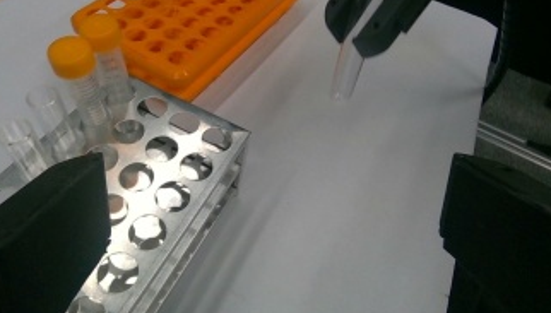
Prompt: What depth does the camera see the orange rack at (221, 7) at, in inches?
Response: Close to 13.6 in.

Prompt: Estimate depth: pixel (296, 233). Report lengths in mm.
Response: It's roughly 281 mm from the lens.

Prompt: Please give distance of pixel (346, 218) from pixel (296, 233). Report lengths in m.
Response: Just about 0.043 m.

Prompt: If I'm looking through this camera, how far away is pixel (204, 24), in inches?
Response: Around 12.8 in.

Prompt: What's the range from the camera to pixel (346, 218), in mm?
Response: It's 297 mm away.

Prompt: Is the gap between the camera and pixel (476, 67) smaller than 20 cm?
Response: No.

